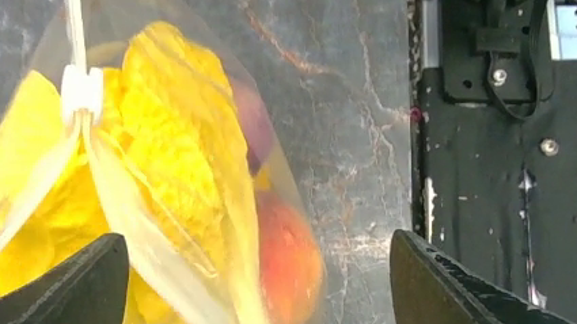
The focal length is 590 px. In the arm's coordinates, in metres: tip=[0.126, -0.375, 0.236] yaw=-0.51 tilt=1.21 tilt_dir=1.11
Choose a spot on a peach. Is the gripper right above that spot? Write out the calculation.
Peach: pixel (288, 259)
Going straight down, the gripper lands at: (305, 318)
Error right in the image ≈ -0.009 m
Error up in the image ≈ 0.034 m
Image right, in the arm's axes = (cos(yaw), sin(yaw)) = (cos(-0.51), sin(-0.51)) = (0.873, -0.488)
Image up, in the arm's axes = (-sin(yaw), cos(yaw)) = (0.488, 0.873)
Move = error right * image right + error up * image up = -0.009 * (0.873, -0.488) + 0.034 * (0.488, 0.873) = (0.009, 0.034) m
New position = tip + move = (0.126, -0.375) + (0.009, 0.034) = (0.135, -0.341) m
Length of the move = sqrt(0.009^2 + 0.034^2) = 0.035 m
Lined up (within 0.02 m)? 0.035 >= 0.02, so no
